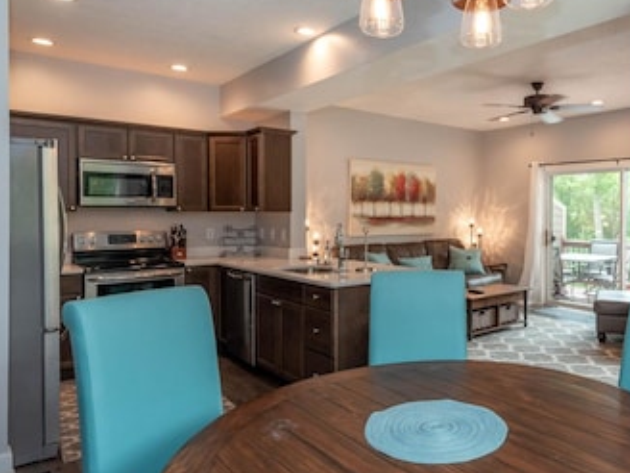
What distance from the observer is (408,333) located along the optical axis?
2321mm

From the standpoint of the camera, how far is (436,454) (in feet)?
3.85

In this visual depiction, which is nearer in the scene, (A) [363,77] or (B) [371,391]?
(B) [371,391]

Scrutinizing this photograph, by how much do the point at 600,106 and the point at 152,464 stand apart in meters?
6.17

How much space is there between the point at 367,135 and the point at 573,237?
331 cm

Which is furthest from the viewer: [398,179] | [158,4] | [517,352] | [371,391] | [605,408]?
[398,179]

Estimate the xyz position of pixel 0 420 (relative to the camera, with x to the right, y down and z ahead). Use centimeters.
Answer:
(-153, 94, 308)

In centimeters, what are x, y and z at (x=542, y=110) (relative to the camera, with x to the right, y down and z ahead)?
(239, -132, 524)

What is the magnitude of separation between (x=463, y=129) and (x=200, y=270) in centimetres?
477

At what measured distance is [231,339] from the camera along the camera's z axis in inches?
205

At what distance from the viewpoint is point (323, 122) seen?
6743mm

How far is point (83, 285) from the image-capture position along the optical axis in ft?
15.4

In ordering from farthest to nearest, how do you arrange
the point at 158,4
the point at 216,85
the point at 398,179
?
the point at 398,179
the point at 216,85
the point at 158,4

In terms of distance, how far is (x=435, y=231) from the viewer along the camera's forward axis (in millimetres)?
7811

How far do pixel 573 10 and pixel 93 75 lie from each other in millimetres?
4253

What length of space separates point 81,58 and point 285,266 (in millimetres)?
2456

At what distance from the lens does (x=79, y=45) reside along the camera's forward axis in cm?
476

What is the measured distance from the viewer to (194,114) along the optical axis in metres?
5.77

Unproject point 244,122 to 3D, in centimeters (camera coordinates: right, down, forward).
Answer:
(-66, -119, 595)

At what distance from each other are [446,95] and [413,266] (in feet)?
6.93

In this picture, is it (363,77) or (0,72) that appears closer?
(0,72)

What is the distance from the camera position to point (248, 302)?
15.8ft

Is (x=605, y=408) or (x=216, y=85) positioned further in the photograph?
(x=216, y=85)
